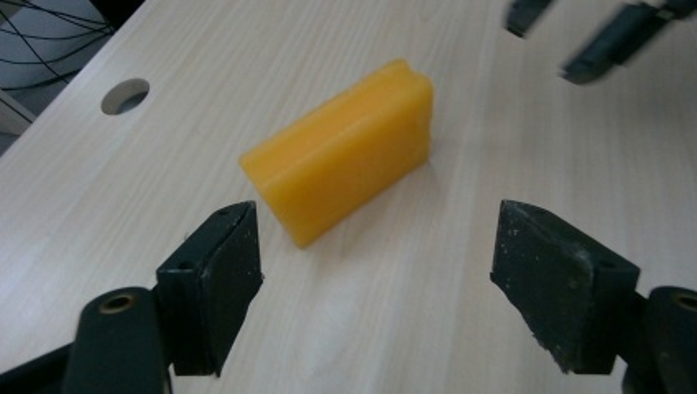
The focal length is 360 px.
the orange block depth (from camera) ... 7.2 in
